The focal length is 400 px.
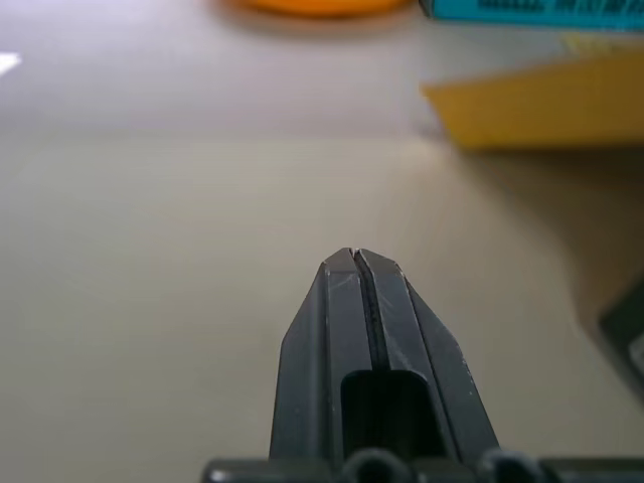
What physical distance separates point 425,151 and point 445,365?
15.5 centimetres

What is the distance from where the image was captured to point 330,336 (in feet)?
0.208

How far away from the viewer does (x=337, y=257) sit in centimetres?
8.5

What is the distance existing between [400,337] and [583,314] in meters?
0.108

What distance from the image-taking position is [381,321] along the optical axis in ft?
0.218

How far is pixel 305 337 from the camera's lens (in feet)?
0.217

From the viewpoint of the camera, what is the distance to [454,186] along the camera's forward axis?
0.182m

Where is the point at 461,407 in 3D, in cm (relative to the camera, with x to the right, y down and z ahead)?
(2.0, 2.4, 5.8)

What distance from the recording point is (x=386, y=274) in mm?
77

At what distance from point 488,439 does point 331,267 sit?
0.130 ft

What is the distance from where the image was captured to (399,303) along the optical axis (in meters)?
0.071

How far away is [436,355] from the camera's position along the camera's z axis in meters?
0.064

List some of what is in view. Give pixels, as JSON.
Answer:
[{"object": "yellow lid", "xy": [543, 107]}]

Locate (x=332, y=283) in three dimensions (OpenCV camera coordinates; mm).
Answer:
(2, 7, 74)
